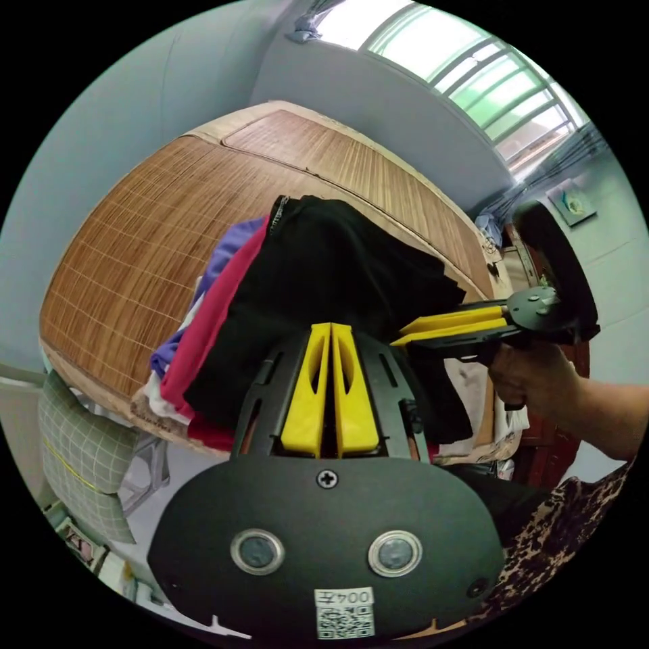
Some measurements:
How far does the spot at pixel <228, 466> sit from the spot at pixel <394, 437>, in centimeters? Around 5.8 cm.
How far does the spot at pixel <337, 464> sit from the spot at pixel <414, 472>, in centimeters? Around 2.4 cm.
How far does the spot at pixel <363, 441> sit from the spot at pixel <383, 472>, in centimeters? Around 1.6 cm.
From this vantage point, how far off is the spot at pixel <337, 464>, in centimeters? Around 4.9 cm.
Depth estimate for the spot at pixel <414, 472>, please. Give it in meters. Around 0.045 m.
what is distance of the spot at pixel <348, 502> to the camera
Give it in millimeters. Around 39 mm.
